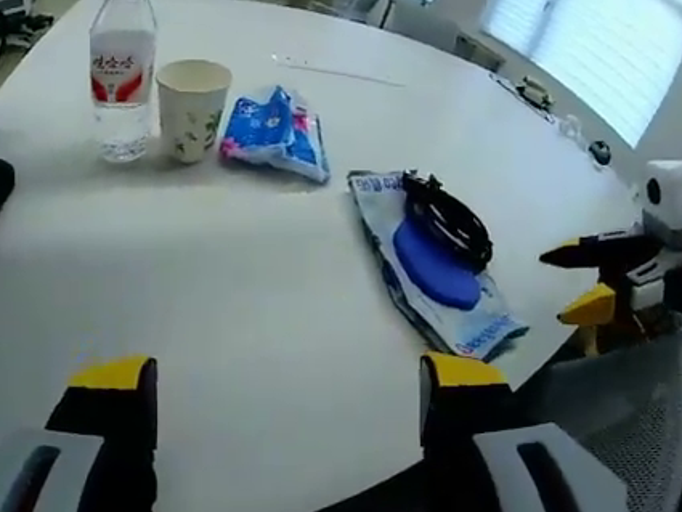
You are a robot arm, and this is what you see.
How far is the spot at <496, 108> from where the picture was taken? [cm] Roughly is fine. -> 89 centimetres
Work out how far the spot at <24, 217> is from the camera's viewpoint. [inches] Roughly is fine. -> 7 inches
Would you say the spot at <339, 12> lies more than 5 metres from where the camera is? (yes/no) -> no
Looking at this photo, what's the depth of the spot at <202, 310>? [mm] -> 202 millimetres
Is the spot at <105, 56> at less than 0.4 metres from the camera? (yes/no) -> yes
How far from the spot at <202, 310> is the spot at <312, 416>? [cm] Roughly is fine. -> 10 centimetres
